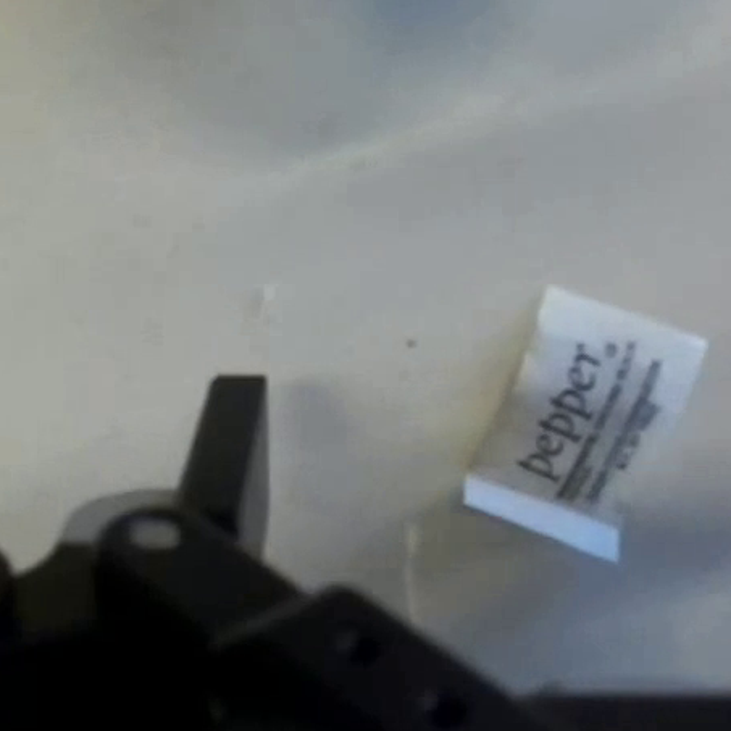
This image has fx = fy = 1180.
The width across the small white sachet at (609, 371) works out to 22mm.
The longest measurement of the small white sachet at (609, 371) is around 36mm.
